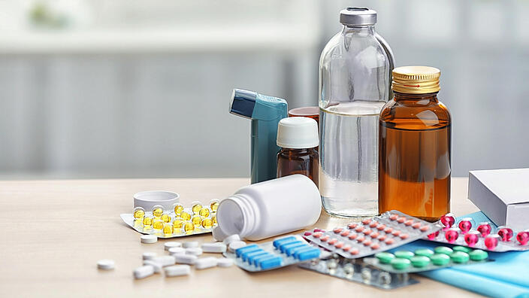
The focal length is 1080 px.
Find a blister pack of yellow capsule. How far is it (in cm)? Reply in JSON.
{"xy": [173, 220], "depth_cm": 82.2}
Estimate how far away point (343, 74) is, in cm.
84.0
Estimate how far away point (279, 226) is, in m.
0.780
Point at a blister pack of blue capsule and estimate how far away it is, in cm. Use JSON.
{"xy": [274, 253], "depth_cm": 73.9}
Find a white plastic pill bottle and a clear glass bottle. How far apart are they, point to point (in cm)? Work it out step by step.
White plastic pill bottle: at (270, 208), depth ≈ 77.2 cm
Clear glass bottle: at (352, 113), depth ≈ 83.9 cm
Gap in the image plane ≈ 9.5 cm
Depth gap = 83.9 - 77.2 = 6.7 cm
Total distance = √(gap in the image plane² + depth gap²) = √(9.5² + 6.7²) = 11.6 cm
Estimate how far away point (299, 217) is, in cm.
79.2
